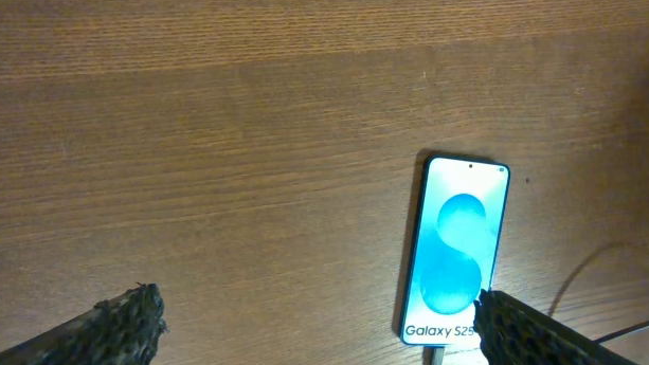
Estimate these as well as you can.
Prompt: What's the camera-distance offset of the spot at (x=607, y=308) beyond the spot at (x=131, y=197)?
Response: roughly 10 centimeters

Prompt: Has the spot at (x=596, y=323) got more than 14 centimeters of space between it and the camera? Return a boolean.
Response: true

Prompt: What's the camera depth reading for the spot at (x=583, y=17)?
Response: roughly 30 centimeters

